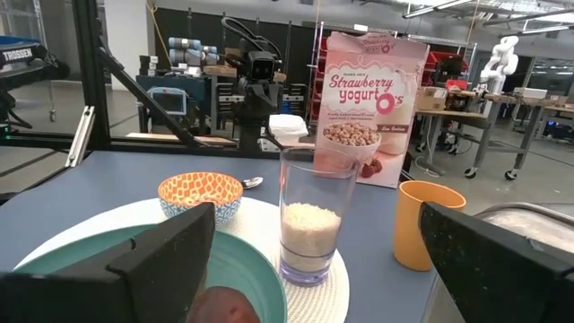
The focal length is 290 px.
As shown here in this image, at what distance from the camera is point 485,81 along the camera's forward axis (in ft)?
9.02

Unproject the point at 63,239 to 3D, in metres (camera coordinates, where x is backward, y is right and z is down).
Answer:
(-0.353, -0.278, 0.094)

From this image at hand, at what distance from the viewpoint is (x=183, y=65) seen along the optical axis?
233.4cm

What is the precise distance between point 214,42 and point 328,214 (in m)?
3.40

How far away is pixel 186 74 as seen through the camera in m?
2.34

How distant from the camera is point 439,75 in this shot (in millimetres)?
3524

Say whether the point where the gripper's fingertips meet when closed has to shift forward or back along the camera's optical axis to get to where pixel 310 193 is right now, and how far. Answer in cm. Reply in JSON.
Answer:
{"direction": "forward", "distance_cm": 16.8}

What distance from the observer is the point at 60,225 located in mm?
384

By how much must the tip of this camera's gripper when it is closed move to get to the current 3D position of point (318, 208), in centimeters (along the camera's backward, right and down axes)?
(-17.5, 1.8, 2.6)

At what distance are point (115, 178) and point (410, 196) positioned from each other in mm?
499

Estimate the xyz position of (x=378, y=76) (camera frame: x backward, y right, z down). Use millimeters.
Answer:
(-553, 169, -164)

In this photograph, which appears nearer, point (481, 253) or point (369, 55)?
point (481, 253)

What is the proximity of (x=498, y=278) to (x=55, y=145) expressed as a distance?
81.7 centimetres

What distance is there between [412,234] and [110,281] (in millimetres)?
366

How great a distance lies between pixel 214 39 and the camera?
3.26 m

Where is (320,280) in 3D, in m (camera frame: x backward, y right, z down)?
(-0.321, 0.035, 0.130)

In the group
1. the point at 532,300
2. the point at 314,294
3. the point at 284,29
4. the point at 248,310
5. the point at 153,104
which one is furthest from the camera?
the point at 284,29

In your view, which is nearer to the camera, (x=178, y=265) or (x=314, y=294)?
(x=178, y=265)

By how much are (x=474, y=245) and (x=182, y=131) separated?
27.05 inches

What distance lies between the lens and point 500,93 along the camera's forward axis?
2.76 metres

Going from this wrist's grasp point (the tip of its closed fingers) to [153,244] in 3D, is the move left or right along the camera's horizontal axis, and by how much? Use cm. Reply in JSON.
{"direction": "left", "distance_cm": 4.4}

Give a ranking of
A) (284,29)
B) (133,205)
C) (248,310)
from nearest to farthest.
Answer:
(248,310)
(133,205)
(284,29)

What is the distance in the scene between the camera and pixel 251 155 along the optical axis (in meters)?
0.71

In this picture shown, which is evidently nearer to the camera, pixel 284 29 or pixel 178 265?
pixel 178 265

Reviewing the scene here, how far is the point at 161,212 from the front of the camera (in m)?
0.43

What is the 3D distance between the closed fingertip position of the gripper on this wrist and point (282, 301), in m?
0.17

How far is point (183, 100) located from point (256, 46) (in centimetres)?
183.8
